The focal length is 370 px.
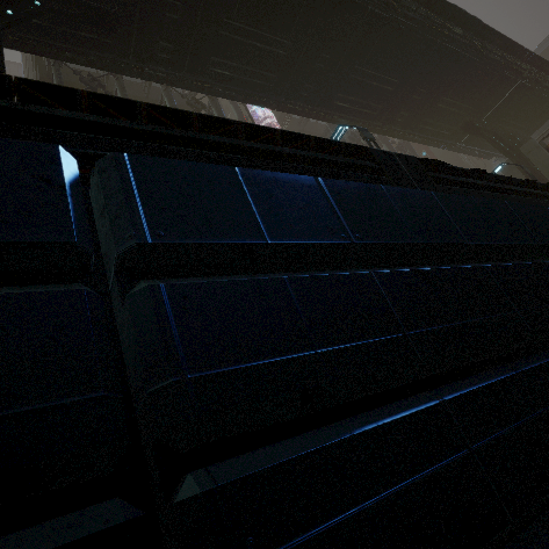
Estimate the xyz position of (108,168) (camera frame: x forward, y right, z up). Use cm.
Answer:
(217, -96, 60)

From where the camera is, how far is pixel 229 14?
12792 millimetres

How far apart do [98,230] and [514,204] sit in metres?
4.86

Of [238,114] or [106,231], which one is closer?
[106,231]

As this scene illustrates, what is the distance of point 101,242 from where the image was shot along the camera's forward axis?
225cm

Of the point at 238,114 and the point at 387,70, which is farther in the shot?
the point at 238,114

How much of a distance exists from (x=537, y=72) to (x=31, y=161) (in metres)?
26.7

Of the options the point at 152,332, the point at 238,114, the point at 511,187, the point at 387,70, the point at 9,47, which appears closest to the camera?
the point at 152,332

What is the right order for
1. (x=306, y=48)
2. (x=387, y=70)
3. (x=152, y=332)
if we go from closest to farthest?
(x=152, y=332), (x=306, y=48), (x=387, y=70)

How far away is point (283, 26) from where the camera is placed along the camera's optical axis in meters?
13.8

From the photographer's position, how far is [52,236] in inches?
67.5

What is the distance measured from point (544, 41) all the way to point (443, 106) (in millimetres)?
38418

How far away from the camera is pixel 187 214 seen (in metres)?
2.19

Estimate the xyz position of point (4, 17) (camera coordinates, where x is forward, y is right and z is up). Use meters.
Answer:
(8.87, -6.19, 5.82)

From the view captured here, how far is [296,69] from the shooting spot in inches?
601

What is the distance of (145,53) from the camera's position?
41.9 feet

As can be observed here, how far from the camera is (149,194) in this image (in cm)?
215

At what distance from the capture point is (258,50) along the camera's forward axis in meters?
14.1

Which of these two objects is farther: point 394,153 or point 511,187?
point 511,187

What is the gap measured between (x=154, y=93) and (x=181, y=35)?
12.6 meters

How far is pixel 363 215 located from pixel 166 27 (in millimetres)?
12540

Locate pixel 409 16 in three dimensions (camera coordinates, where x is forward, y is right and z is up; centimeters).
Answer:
(1529, 512, 980)

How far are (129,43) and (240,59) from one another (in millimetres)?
3847
